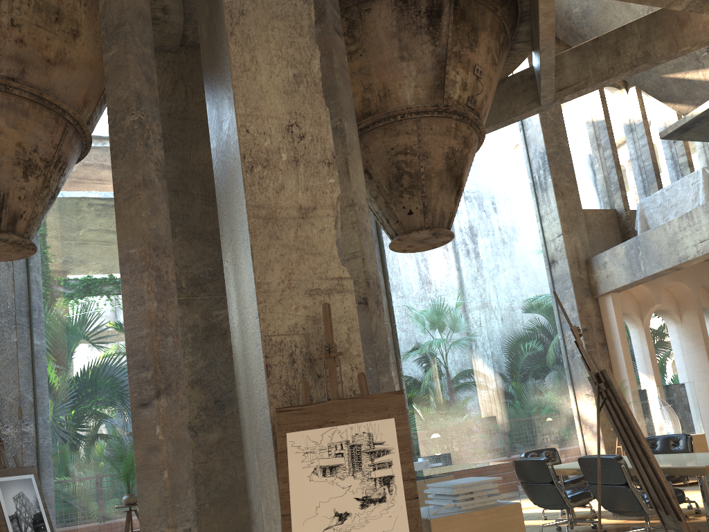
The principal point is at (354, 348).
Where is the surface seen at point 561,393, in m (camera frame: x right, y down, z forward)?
(16.80, 3.64, 49.47)

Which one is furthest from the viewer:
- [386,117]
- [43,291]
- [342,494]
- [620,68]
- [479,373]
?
[479,373]

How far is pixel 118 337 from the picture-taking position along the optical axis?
4535 centimetres

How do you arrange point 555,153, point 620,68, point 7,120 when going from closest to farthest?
point 7,120, point 620,68, point 555,153

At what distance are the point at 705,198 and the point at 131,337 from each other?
8.79 metres

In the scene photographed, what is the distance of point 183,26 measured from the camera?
7.26 m

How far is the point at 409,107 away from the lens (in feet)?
22.5

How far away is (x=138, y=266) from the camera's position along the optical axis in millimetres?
4889

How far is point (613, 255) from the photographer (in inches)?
415

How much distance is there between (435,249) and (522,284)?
930cm

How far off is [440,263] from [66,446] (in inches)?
1256

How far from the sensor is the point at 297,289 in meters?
3.71

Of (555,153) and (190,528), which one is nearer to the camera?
(190,528)

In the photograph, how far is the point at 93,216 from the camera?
4065cm

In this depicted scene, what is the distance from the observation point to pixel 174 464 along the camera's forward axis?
4.68 meters

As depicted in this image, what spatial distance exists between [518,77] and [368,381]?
6.04m

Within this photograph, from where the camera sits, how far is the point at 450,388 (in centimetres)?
4799

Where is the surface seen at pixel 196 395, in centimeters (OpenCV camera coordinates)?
(-183, 55, 706)

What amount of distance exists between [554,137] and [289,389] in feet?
32.6

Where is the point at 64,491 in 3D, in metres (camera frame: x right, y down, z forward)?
(-15.72, 7.76, 33.01)

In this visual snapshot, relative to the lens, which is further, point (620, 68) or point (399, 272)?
point (399, 272)

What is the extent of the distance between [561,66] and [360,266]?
537 cm

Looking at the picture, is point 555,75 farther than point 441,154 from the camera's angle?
Yes
